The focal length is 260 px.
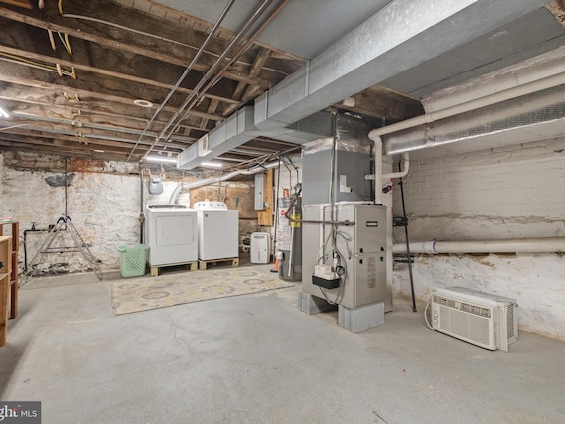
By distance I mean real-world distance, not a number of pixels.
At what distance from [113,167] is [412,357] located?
6.16m

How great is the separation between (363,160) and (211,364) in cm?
270

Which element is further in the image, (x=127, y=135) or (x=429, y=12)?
(x=127, y=135)

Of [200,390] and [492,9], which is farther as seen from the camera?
[200,390]

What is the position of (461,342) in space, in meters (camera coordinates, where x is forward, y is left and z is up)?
(2.41, -1.67, -1.21)

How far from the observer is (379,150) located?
9.93ft

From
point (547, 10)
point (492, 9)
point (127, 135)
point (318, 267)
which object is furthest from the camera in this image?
point (127, 135)

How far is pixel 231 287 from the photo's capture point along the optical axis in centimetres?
417

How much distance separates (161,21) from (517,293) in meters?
4.07

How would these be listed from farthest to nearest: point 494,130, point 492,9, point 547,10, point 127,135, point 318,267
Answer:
point 127,135, point 318,267, point 494,130, point 547,10, point 492,9

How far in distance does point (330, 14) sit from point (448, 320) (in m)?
2.77

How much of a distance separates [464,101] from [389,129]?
681mm

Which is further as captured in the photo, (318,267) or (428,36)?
(318,267)

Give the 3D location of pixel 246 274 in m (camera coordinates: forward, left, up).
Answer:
(5.05, 0.67, -1.19)

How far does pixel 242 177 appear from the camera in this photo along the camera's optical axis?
23.1 feet

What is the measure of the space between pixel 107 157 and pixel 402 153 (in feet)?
17.9

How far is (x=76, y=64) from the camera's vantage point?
2067 mm

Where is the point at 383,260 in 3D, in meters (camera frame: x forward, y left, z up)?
(2.89, -1.12, -0.54)

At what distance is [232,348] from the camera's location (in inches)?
91.4

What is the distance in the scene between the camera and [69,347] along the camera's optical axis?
7.78ft

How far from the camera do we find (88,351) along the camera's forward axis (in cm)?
230

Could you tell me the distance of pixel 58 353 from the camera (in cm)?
226

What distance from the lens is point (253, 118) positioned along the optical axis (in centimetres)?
285
